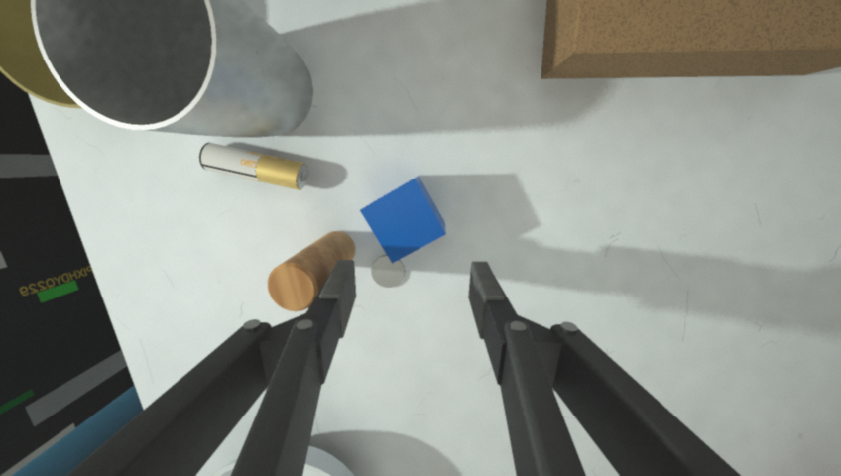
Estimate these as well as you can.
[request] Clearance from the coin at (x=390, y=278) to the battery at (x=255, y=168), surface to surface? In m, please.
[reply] 0.054 meters
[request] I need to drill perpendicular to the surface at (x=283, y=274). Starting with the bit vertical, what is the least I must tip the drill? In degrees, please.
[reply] 1 degree
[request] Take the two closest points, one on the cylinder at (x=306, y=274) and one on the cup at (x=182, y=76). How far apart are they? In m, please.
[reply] 0.052 meters
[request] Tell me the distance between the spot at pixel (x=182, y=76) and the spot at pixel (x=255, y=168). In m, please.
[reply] 0.046 meters
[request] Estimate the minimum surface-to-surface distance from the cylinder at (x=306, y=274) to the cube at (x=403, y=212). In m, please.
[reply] 0.020 meters
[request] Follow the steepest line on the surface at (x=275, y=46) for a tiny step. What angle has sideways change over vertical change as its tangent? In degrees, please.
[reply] 2 degrees
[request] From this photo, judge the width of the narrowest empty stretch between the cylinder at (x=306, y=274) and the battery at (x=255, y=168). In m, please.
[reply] 0.026 meters
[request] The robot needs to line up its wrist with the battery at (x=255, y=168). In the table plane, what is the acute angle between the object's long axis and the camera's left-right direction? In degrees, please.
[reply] 12 degrees
